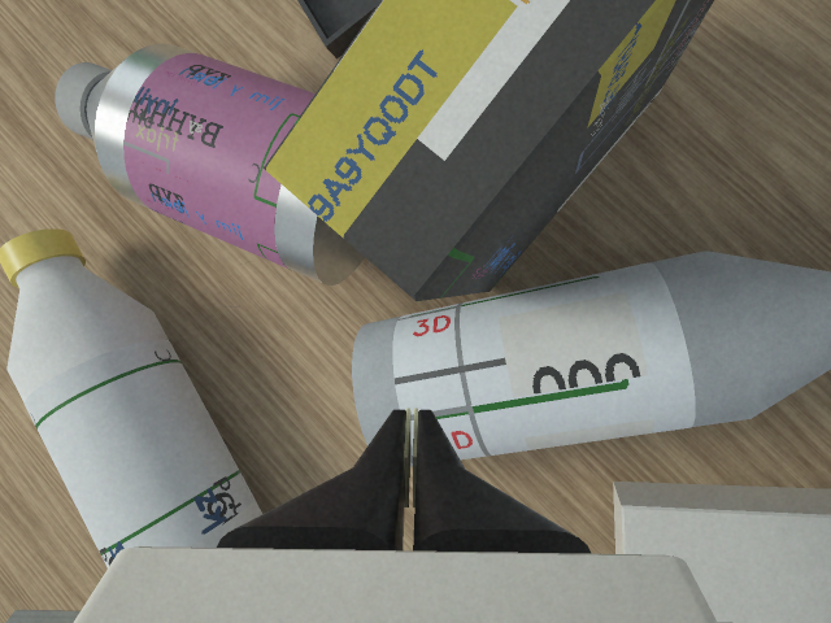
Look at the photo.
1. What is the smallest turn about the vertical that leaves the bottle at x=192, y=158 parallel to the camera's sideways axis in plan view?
22°
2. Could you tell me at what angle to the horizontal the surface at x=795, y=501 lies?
90°
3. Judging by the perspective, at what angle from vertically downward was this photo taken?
14°
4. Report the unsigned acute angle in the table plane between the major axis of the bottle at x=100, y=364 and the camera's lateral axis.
59°
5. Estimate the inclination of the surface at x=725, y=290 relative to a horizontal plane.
35°
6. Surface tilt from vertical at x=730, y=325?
77°
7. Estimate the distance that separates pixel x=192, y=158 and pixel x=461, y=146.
12.3 centimeters
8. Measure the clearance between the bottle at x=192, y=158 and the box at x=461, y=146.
1.7 centimeters
